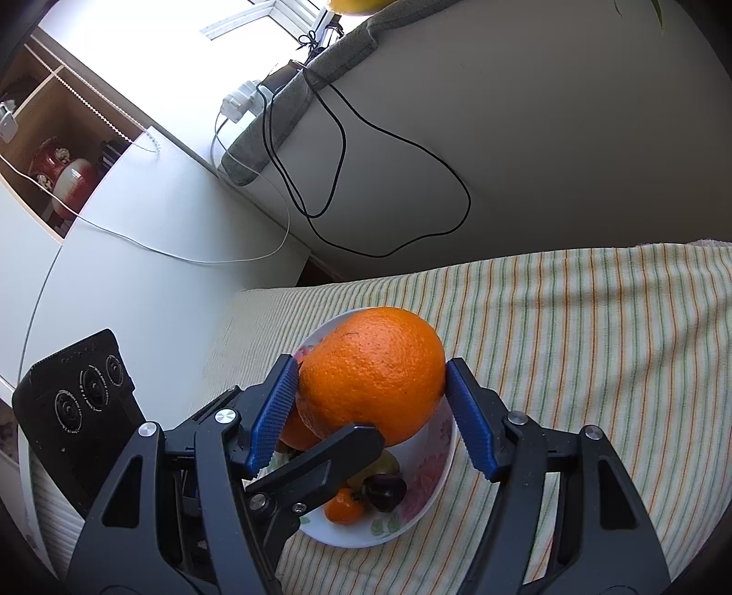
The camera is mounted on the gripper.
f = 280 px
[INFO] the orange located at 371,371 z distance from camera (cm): 9
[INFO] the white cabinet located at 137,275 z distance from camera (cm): 40
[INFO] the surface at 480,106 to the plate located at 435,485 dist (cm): 34
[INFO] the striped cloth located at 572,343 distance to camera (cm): 13
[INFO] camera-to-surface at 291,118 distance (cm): 33
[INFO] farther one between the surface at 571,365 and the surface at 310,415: surface at 571,365
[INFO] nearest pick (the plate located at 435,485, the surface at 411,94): plate located at 435,485
